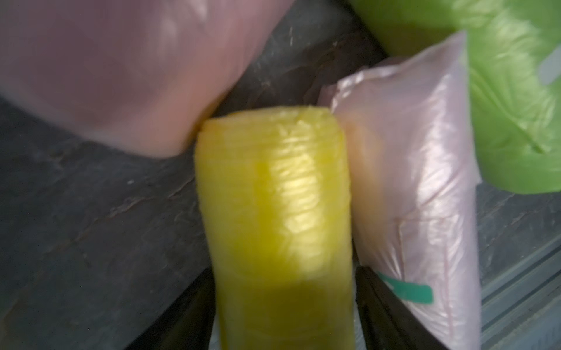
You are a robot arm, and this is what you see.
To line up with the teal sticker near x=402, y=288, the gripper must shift right.
